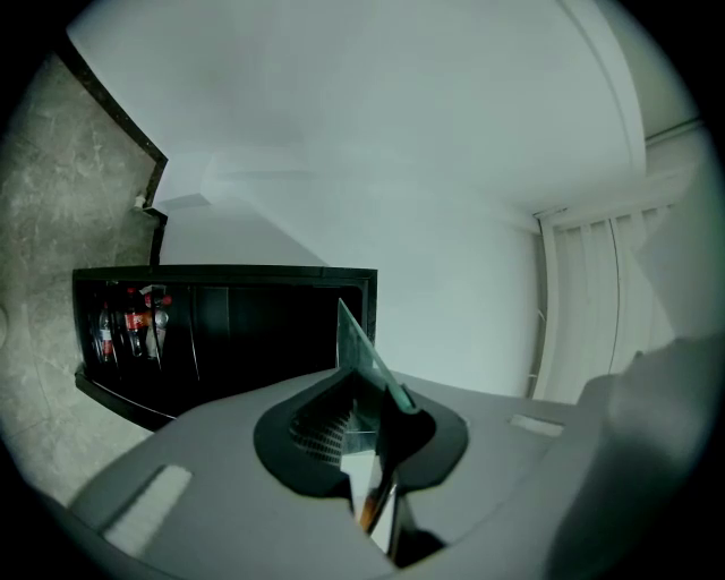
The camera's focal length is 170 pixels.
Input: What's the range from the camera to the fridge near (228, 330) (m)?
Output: 0.543 meters
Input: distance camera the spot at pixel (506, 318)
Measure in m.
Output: 1.032 meters
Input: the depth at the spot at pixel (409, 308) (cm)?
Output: 82.2 centimeters
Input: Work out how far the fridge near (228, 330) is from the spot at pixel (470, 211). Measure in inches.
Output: 55.6 inches
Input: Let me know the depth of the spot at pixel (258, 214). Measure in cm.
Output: 64.1 centimeters
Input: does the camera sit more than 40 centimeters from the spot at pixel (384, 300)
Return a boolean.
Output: True
